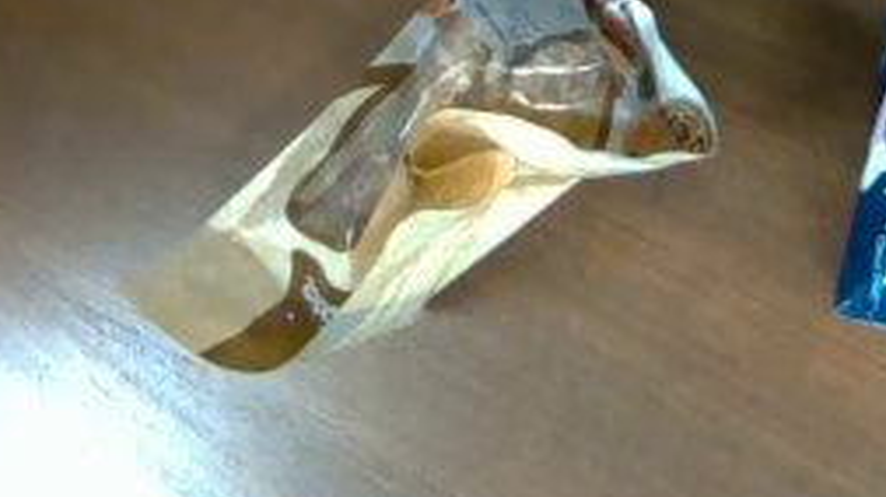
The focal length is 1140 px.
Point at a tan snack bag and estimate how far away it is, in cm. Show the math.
Pixel: (523, 99)
Endpoints: (272, 369), (633, 2)
Apparent size = √((633 − 272)² + (369 − 2)²) = 515 px
Actual size ≈ 17.2 cm
Distance = focal length × actual size ÷ apparent size = 1140 × 17.2 ÷ 515 = 38.1 cm
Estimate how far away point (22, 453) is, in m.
0.486
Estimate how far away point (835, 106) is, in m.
0.382
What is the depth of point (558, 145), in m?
0.354
